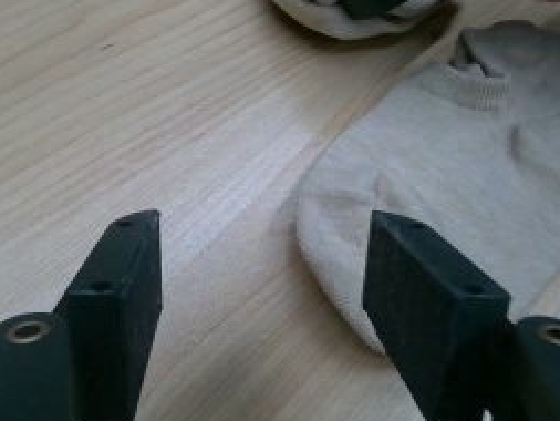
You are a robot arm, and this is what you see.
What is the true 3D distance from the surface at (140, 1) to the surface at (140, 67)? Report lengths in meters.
About 0.044 m.

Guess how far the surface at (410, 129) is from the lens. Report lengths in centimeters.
Estimated at 18.8 cm.

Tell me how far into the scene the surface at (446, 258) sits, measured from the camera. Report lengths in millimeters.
85 mm or so.

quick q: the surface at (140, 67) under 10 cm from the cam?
No.

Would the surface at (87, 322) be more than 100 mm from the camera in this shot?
No.

